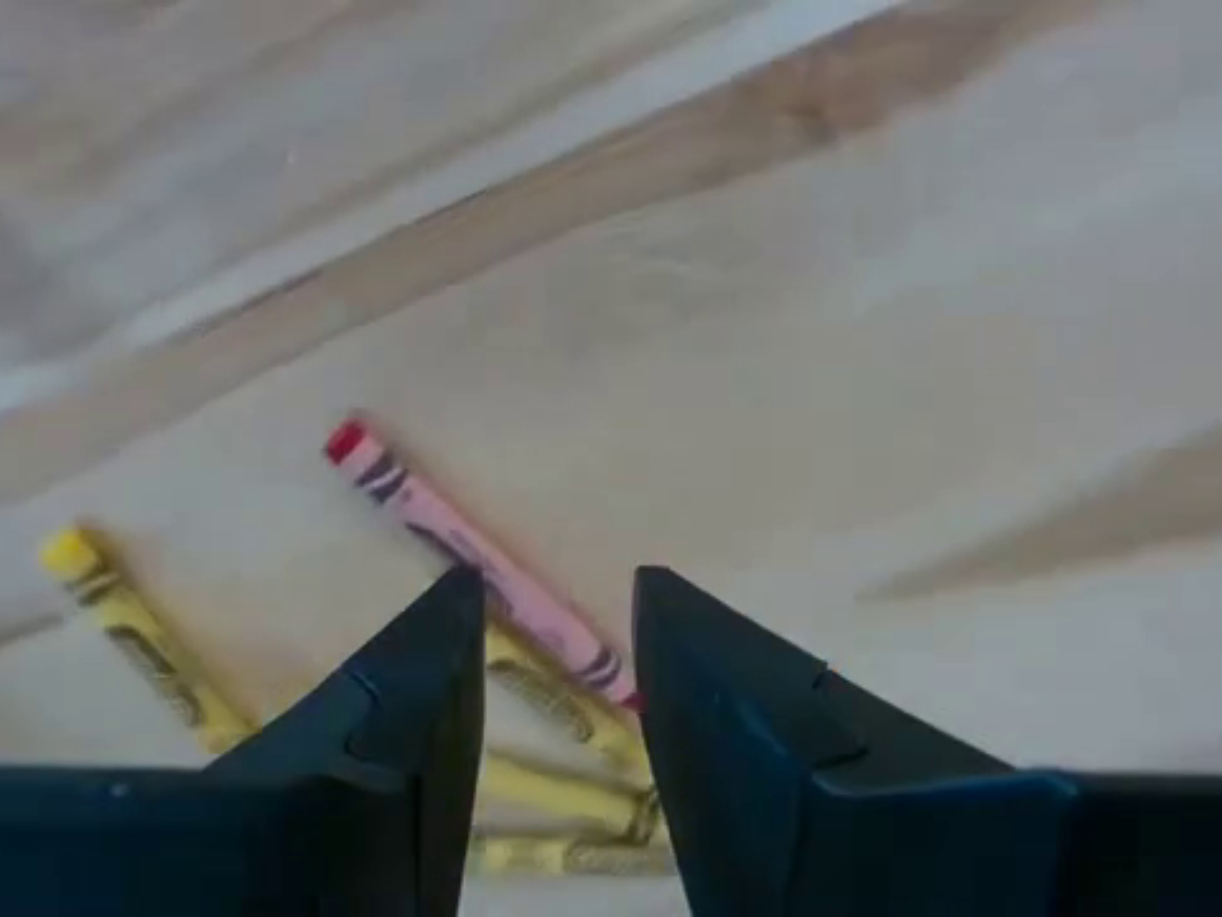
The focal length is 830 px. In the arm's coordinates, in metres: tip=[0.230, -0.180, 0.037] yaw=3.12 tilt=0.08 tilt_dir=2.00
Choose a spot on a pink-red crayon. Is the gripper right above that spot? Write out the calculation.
Pink-red crayon: at (462, 548)
Going straight down, the gripper lands at: (537, 458)
Offset right in the image ≈ -0.015 m
Offset up in the image ≈ -0.019 m
Image right, in the arm's axes = (cos(yaw), sin(yaw)) = (cos(3.12), sin(3.12)) = (-1.000, 0.022)
Image up, in the arm's axes = (-sin(yaw), cos(yaw)) = (-0.022, -1.000)
Move = offset right × image right + offset up × image up = -0.015 × (-1.000, 0.022) + (-0.019) × (-0.022, -1.000) = (0.015, 0.019) m
Target = tip + move = (0.230, -0.180) + (0.015, 0.019) = (0.245, -0.161) m
Length of the move = √(0.015² + 0.019²) = 0.024 m
Lined up (within 0.02 m)? 0.024 ≥ 0.02, so no
